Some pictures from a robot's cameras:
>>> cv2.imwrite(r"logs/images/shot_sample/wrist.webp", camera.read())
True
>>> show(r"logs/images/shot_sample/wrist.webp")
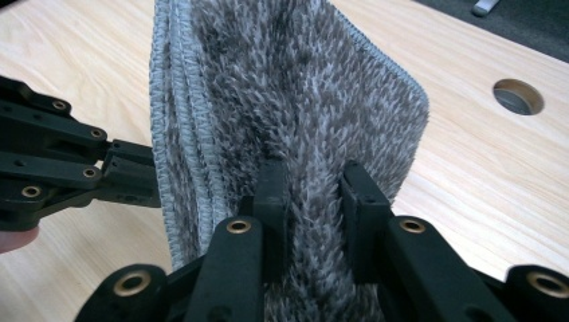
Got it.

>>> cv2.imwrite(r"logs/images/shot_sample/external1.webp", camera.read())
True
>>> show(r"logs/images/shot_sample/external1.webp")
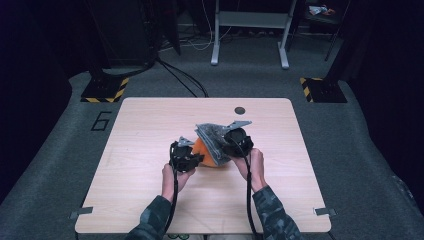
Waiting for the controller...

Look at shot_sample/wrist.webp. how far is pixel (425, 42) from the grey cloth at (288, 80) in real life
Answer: 31.7 centimeters
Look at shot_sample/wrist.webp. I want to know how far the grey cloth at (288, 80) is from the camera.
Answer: 9.4 centimeters
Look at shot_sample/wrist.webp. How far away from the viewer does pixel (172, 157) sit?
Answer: 9.3 centimeters
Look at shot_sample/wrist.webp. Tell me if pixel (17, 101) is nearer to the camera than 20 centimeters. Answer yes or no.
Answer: yes
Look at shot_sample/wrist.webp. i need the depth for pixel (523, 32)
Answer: 127.5 centimeters
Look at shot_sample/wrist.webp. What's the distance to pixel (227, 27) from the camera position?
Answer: 9.3 centimeters
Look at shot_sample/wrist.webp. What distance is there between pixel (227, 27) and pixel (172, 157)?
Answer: 4.5 centimeters
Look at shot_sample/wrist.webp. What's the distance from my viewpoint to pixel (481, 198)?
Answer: 24.8 centimeters
